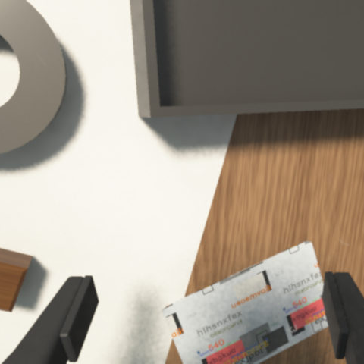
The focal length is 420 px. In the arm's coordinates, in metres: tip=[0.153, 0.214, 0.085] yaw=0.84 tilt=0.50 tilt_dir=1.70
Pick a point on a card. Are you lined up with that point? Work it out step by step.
Card: pixel (251, 311)
Where the gripper would land: (163, 222)
Gap right in the picture ~ 0.043 m
Gap up in the picture ~ -0.053 m
Picture right, in the arm's axes = (cos(yaw), sin(yaw)) = (cos(0.84), sin(0.84)) = (0.667, 0.745)
Picture up, in the arm's axes = (-sin(yaw), cos(yaw)) = (-0.745, 0.667)
Move = gap right * picture right + gap up * picture up = 0.043 * (0.667, 0.745) + (-0.053) * (-0.745, 0.667) = (0.068, -0.003) m
Target = tip + move = (0.153, 0.214) + (0.068, -0.003) = (0.221, 0.211) m
Length of the move = sqrt(0.068**2 + (-0.003)**2) = 0.068 m
Lined up (within 0.02 m)? 0.068 >= 0.02, so no
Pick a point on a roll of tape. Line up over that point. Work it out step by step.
Roll of tape: pixel (29, 95)
Where the gripper would land: (163, 222)
Gap right in the picture ~ -0.050 m
Gap up in the picture ~ 0.059 m
Picture right, in the arm's axes = (cos(yaw), sin(yaw)) = (cos(0.84), sin(0.84)) = (0.667, 0.745)
Picture up, in the arm's axes = (-sin(yaw), cos(yaw)) = (-0.745, 0.667)
Move = gap right * picture right + gap up * picture up = -0.050 * (0.667, 0.745) + 0.059 * (-0.745, 0.667) = (-0.077, 0.002) m
Target = tip + move = (0.153, 0.214) + (-0.077, 0.002) = (0.076, 0.216) m
Length of the move = sqrt((-0.077)**2 + 0.002**2) = 0.077 m
Lined up before the move (within 0.02 m)? 0.077 >= 0.02, so no
